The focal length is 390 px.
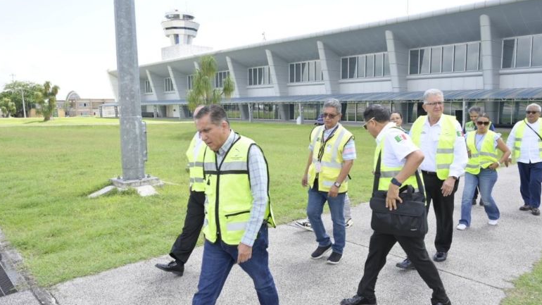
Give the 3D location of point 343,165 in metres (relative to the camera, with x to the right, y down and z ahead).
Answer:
(0.83, 0.14, 4.39)

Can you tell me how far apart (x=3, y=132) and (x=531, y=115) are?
3346 centimetres

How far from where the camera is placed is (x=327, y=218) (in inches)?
252

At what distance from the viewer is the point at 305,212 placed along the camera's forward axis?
22.4 feet

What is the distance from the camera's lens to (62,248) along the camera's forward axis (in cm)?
516

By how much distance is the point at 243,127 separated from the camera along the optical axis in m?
37.3

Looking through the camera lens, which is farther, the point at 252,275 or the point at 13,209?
the point at 13,209

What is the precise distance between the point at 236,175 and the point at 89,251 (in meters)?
3.26

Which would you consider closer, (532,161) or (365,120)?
(365,120)

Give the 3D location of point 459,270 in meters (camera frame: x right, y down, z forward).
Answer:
(2.12, 1.33, 4.31)

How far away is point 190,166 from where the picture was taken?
4385 millimetres

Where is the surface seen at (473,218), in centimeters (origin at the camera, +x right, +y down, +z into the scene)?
(337, 110, 636)

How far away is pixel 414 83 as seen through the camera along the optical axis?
3535cm

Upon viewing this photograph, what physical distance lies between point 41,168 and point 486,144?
41.1ft

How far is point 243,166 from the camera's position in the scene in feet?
8.84

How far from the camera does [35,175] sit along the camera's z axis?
1119 centimetres

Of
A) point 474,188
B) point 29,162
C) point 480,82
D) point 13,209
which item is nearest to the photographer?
point 474,188

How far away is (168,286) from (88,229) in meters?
2.60

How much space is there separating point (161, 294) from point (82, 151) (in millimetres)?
15573

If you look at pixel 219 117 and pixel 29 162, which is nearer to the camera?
pixel 219 117

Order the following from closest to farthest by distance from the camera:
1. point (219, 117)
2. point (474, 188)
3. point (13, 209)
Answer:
1. point (219, 117)
2. point (474, 188)
3. point (13, 209)

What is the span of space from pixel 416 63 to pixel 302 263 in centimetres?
3443

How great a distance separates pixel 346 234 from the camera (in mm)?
5613
